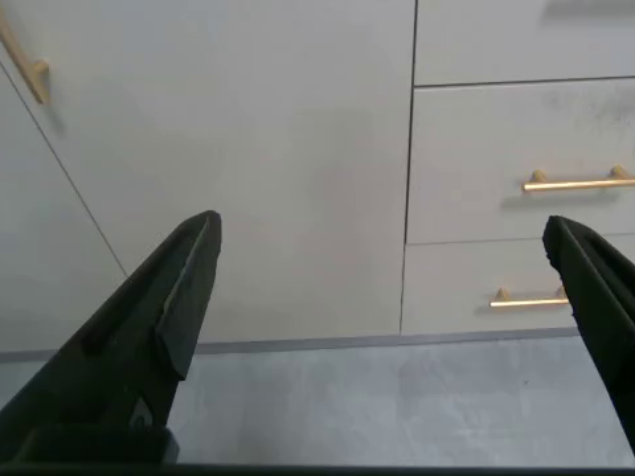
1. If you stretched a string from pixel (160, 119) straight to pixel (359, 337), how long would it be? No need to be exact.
~50 cm.
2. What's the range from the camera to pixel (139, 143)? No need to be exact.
~51 cm.
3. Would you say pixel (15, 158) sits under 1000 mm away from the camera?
Yes.
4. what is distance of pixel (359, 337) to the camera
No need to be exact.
~79 cm.
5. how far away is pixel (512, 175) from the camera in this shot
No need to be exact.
~53 cm.
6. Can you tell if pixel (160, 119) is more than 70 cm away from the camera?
No.
